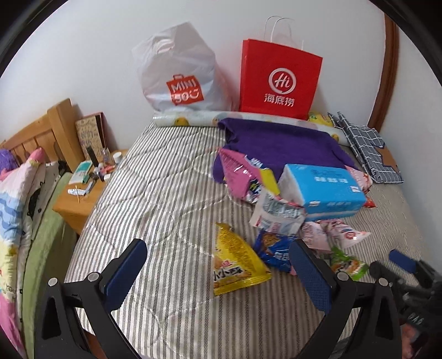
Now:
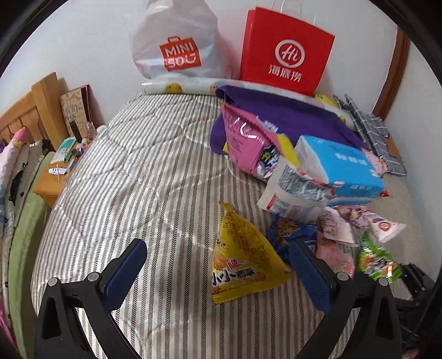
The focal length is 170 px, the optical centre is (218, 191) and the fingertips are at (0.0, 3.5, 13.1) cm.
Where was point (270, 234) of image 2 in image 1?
[257, 244]
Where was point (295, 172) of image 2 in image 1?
[273, 198]
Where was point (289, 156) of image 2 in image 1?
[269, 186]
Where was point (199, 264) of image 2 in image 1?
[204, 267]
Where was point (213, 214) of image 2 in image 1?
[215, 231]
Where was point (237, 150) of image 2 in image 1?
[232, 183]
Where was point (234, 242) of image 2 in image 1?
[226, 248]
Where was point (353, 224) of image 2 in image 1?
[329, 235]
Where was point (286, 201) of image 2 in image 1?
[269, 220]
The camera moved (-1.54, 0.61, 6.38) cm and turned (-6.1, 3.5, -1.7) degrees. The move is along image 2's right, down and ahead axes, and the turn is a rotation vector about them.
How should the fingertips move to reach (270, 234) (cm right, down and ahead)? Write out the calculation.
Same point in image 1: (257, 244)
Lens distortion: small
Without the rotation = (257, 244) rotated by (6.1, -3.5, 1.7) degrees = (244, 225)
Parallax in x = 244 - 270 = -26 px
Pixels from centre = 244 - 218 = 26 px
Depth = (focal length · move right - pixels from centre · move ahead) / parallax = (170 · (-1.54) - 26 · 6.38) / (-26) = (-261.8 - 165.88) / (-26) = -427.68 / (-26) = 16.4 cm
Right of the camera ≈ 5.4 cm
Down from the camera ≈ 4.3 cm
Offset = (right, down, depth) - fingertips = (5.4, 4.3, 16.4) - (0.0, 3.5, 13.1) = (5.4, 0.8, 3.3) cm
Would closing now pinch that exact spot? no
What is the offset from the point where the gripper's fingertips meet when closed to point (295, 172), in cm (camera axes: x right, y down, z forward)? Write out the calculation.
Same point in image 1: (273, 198)
Lens distortion: too large to triangulate
Estimated depth ≈ 14.7 cm
Right of the camera ≈ 7.2 cm
Down from the camera ≈ -1.8 cm
Offset = (right, down, depth) - fingertips = (7.2, -1.8, 14.7) - (0.0, 3.5, 13.1) = (7.2, -5.3, 1.6) cm
Would closing now pinch that exact spot? no
